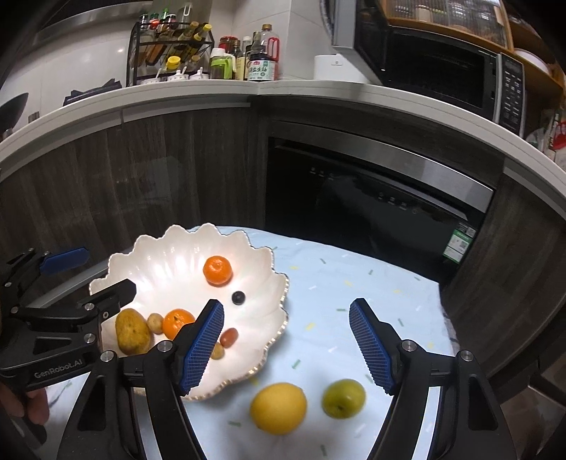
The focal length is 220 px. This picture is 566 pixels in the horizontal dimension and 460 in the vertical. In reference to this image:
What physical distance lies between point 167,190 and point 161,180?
3.2 cm

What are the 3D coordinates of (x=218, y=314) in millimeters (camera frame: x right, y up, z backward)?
(-36, -37, -108)

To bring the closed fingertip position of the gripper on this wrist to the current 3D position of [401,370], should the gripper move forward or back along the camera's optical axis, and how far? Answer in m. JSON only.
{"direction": "back", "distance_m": 0.066}

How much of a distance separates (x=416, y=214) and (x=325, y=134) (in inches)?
10.69

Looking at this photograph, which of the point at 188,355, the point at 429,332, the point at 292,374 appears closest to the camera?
the point at 188,355

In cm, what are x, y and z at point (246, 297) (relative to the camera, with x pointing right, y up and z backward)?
(-5.8, -7.9, -31.3)

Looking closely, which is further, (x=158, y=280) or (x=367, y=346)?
(x=158, y=280)

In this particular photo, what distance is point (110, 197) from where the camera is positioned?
36.6 centimetres

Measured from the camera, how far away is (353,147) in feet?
1.40

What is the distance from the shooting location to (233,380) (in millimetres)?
171

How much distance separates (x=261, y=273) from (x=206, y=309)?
215 mm

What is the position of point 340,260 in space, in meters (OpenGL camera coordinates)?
(0.106, -0.033, -0.410)

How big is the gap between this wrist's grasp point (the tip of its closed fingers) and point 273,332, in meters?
0.11

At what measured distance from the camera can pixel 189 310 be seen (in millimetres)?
288

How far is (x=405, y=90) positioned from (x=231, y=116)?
0.49 m

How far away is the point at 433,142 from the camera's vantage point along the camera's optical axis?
30.5 cm

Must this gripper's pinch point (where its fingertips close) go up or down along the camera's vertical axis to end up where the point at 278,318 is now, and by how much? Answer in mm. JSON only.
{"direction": "down", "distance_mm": 47}

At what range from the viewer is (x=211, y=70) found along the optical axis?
0.57 m

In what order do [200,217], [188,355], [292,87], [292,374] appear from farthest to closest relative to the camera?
[200,217]
[292,87]
[292,374]
[188,355]

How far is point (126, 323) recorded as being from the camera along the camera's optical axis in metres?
0.21

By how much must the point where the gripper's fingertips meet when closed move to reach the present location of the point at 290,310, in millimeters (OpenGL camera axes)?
(7, -62, -183)

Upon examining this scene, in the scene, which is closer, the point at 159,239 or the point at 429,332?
the point at 429,332

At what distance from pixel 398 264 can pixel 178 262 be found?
0.47 metres

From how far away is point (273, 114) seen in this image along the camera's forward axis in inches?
21.11

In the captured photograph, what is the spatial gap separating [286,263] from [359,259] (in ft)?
0.48

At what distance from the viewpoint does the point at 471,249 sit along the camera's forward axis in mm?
323

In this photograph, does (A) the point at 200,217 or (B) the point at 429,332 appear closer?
(B) the point at 429,332
